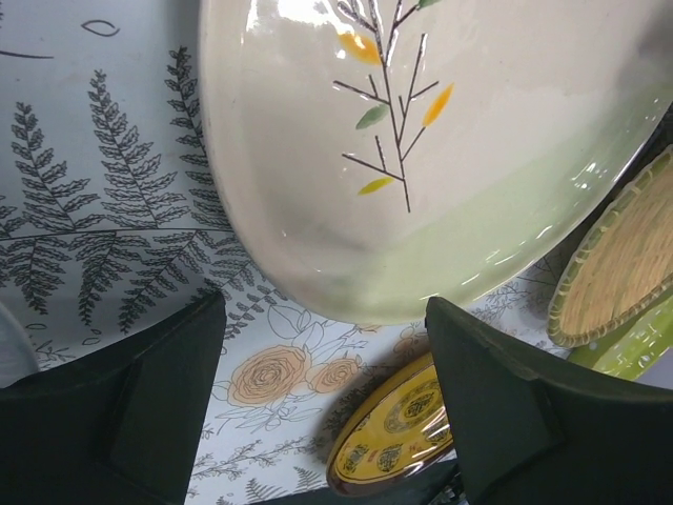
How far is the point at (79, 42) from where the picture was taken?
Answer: 90 mm.
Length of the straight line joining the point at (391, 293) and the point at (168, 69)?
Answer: 123 mm.
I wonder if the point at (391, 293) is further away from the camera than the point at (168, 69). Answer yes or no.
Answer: Yes.
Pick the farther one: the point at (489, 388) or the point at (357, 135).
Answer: The point at (357, 135).
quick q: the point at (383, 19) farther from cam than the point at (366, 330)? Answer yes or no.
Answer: No.
